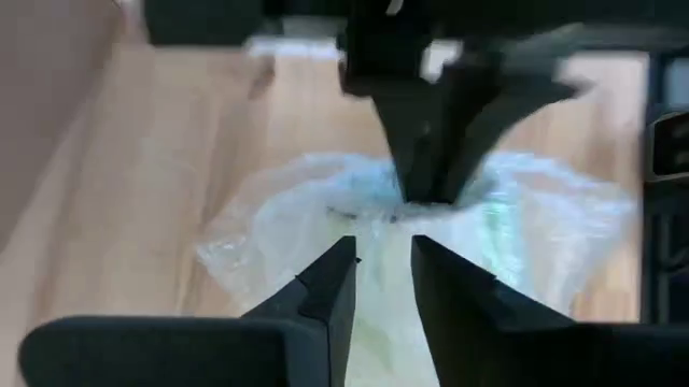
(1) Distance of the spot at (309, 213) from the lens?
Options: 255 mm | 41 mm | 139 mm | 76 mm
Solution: 255 mm
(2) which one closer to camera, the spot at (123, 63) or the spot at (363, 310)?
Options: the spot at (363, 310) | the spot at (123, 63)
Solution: the spot at (363, 310)
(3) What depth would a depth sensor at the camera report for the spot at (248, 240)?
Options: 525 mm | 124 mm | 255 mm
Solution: 255 mm
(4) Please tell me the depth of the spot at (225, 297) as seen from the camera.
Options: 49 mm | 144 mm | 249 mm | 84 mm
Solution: 249 mm
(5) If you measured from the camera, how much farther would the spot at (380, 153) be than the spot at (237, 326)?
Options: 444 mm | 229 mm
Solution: 229 mm
